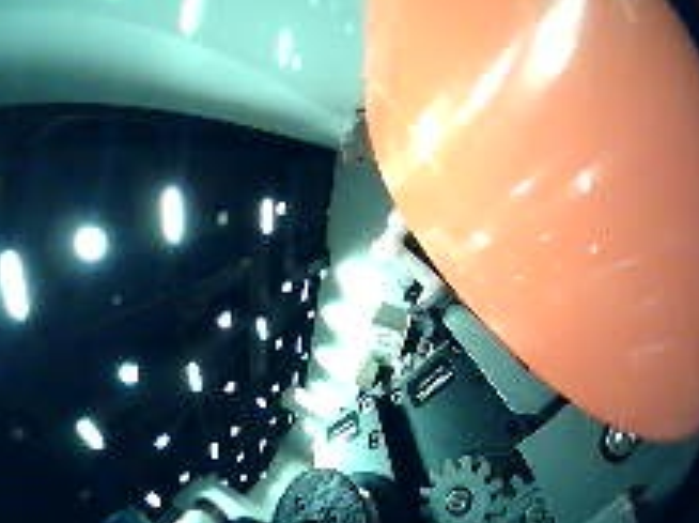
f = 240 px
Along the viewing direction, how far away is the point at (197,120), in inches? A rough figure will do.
Estimated at 107 inches.
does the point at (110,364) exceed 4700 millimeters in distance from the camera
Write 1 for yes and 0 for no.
0
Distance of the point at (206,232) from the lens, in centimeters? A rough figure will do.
I'd say 332 centimeters.
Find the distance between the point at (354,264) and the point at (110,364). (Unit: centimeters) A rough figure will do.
Best guess: 544 centimeters.
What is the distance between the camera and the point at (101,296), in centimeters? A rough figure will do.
198 centimeters.
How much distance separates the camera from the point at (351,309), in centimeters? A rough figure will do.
The depth is 635 centimeters.
